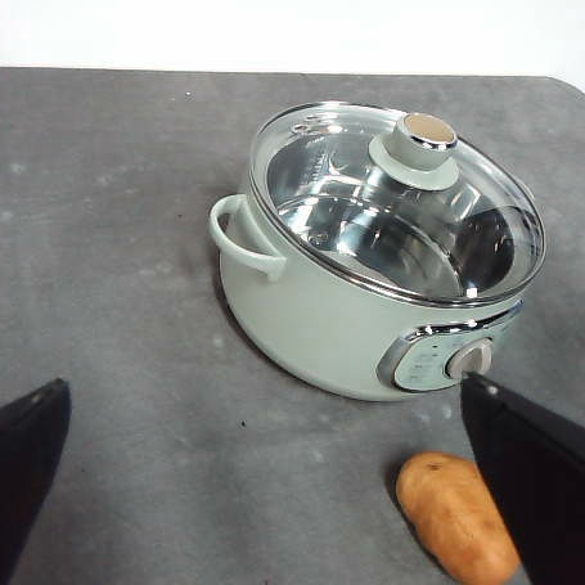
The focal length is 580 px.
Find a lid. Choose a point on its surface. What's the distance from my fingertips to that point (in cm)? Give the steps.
Where the fingertips would meet: at (266, 395), depth ≈ 13.3 cm
Lid: at (395, 205), depth ≈ 53.9 cm
Forward = object depth - fingertip depth = 53.9 - 13.3 = 40.6 cm
Right of the fingertips ≈ 11.9 cm
Down from the fingertips ≈ -9.4 cm
Distance = √(forward² + right² + down²) = √(40.6² + 11.9² + (-9.4)²) = 43.3 cm
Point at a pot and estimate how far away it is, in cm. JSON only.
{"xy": [381, 250], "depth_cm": 56.6}
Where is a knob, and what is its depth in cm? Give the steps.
Position in the image: (472, 359)
Edge pixels: (447, 366), (491, 353)
Apparent span = √((491 - 447)² + (366 - 353)²) = 46 px
Real span ≈ 3.3 cm
Depth = focal length × real span / apparent span = 580 × 3.3 / 46 = 41.6 cm
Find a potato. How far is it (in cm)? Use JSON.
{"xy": [444, 495], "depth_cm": 38.7}
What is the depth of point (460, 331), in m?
0.396
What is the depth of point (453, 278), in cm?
53.6
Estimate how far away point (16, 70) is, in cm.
69.6
